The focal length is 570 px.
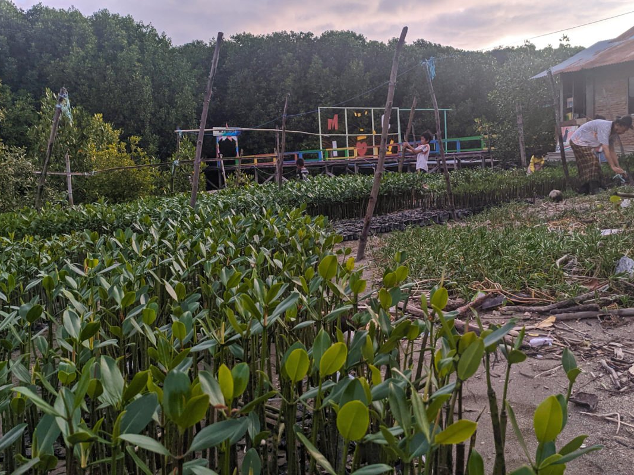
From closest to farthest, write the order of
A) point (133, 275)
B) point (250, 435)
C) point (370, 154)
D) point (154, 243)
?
point (250, 435)
point (133, 275)
point (154, 243)
point (370, 154)

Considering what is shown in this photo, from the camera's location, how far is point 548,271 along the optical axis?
4.46 metres

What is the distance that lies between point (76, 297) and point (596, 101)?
18672 mm

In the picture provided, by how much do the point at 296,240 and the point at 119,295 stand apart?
1.60 meters

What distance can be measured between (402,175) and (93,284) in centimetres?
927

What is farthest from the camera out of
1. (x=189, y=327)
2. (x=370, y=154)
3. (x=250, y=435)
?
(x=370, y=154)

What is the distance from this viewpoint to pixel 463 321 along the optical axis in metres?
3.67

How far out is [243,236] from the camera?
3.80 m

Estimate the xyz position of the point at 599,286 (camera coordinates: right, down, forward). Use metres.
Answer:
(2.01, 0.35, 4.05)

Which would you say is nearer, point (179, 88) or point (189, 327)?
point (189, 327)

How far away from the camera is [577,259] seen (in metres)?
4.57

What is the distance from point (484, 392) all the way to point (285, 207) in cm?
435

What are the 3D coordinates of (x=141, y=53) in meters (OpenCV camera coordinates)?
(-10.12, -10.62, 33.34)

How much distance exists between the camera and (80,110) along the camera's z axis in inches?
980

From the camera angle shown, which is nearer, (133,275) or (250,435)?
(250,435)

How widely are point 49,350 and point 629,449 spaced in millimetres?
2034

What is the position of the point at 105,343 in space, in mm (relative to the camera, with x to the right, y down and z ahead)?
(-646, 324, 1771)

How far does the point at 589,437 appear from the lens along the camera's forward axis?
218 cm

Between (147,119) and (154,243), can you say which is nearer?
(154,243)

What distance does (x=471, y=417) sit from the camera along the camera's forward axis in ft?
7.98

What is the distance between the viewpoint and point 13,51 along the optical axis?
29699 mm

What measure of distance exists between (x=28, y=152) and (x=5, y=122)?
3.23 metres

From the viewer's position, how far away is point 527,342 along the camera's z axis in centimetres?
324
